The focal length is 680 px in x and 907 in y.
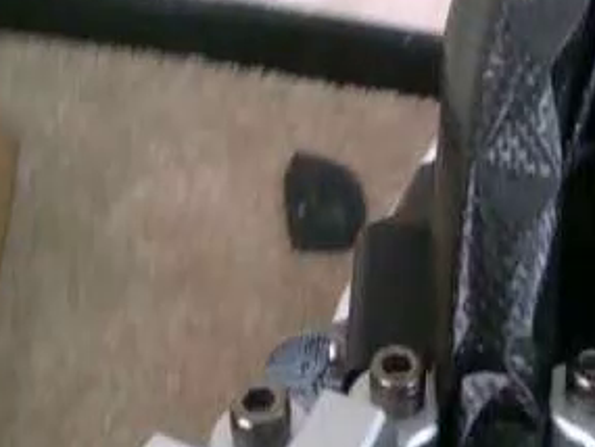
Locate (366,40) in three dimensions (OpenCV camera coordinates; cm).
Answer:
(5.3, -10.3, 50.6)

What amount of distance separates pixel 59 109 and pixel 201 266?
5.05 inches

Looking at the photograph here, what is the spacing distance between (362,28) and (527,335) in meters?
0.430

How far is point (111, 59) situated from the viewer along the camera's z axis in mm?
508

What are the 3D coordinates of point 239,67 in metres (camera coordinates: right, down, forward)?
(-0.042, -0.088, 0.522)

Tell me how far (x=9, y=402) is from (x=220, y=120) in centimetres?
19.4

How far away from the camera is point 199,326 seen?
450 millimetres

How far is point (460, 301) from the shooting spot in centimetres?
9.0

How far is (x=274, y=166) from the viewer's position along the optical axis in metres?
0.500

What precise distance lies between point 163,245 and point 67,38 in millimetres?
134

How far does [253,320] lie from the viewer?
1.497 feet

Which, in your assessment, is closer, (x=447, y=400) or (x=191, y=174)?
(x=447, y=400)

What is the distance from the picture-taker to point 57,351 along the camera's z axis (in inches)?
16.95

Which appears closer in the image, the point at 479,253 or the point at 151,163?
the point at 479,253

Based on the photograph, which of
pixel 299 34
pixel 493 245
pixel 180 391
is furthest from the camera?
pixel 299 34

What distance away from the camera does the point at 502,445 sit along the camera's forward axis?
0.284ft

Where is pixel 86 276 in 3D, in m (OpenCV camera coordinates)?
(-0.130, 0.025, 0.451)

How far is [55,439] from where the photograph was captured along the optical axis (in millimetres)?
412

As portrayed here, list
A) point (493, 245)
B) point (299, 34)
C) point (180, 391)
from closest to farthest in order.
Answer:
point (493, 245) < point (180, 391) < point (299, 34)

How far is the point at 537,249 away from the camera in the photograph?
8.8 centimetres

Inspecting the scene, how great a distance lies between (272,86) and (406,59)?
10.4 centimetres

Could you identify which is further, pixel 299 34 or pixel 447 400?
pixel 299 34
